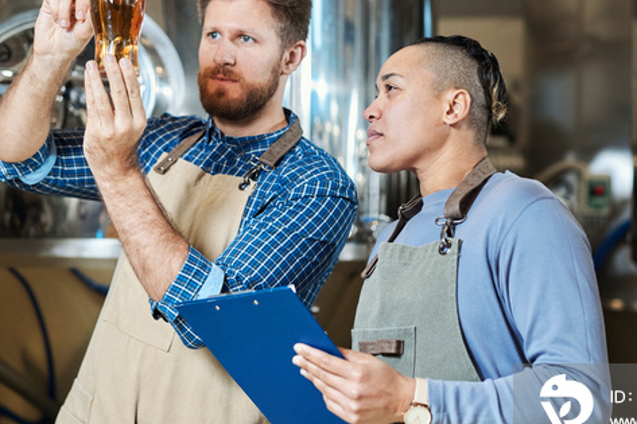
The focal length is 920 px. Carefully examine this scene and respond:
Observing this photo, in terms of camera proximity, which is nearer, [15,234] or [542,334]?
[542,334]

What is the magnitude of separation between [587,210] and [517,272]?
280cm

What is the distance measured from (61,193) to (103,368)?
1.08ft

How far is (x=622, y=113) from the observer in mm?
3717

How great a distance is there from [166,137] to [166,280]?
0.41 meters

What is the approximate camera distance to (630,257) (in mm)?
3718

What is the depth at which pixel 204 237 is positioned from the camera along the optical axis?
1.43 m

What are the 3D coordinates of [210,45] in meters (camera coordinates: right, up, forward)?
(-0.17, 0.27, 1.49)

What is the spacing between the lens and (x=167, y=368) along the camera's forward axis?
1.41 m

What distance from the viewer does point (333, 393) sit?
38.0 inches

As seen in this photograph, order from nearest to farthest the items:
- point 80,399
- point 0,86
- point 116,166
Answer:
1. point 116,166
2. point 80,399
3. point 0,86

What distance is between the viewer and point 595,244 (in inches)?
147

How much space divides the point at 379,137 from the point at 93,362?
0.61 metres

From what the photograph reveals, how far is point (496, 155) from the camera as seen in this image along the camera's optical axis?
4.19 metres

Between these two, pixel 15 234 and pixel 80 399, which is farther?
pixel 15 234

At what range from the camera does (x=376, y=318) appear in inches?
46.4

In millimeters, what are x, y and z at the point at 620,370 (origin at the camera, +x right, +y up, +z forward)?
(440, -232, 1358)

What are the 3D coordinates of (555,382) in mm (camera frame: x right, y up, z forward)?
(251, -181, 987)

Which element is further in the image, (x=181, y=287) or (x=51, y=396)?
(x=51, y=396)

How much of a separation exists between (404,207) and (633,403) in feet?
1.49

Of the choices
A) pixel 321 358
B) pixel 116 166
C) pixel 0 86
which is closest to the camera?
pixel 321 358

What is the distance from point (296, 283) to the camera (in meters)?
1.35

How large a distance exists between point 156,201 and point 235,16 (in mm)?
397
